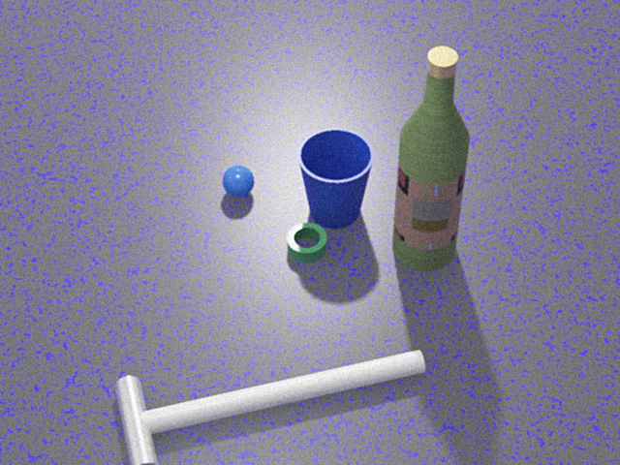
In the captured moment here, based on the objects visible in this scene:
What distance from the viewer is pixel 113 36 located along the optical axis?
5.822ft

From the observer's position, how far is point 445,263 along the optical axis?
1499mm

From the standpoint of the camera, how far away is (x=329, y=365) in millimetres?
1411

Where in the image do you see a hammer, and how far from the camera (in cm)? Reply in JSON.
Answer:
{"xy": [246, 399], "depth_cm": 135.3}

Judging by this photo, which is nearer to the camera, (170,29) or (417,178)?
(417,178)

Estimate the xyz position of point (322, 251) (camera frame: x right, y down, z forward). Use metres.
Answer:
(0.014, 0.022, 1.503)

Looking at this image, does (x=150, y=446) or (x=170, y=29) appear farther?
(x=170, y=29)

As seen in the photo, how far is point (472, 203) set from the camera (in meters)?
1.567

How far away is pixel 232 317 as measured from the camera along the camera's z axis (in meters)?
1.455

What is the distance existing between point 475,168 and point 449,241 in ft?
0.557

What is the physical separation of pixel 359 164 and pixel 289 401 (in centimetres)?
32.1

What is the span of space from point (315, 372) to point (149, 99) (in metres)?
0.490

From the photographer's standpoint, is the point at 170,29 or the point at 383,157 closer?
the point at 383,157

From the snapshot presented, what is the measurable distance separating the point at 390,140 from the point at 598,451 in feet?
1.645

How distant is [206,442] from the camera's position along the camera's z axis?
4.420 ft

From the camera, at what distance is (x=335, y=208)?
1504mm

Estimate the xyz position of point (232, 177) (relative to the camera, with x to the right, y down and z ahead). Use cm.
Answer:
(-9.4, -6.7, 154.7)

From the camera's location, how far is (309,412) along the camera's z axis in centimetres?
137.1
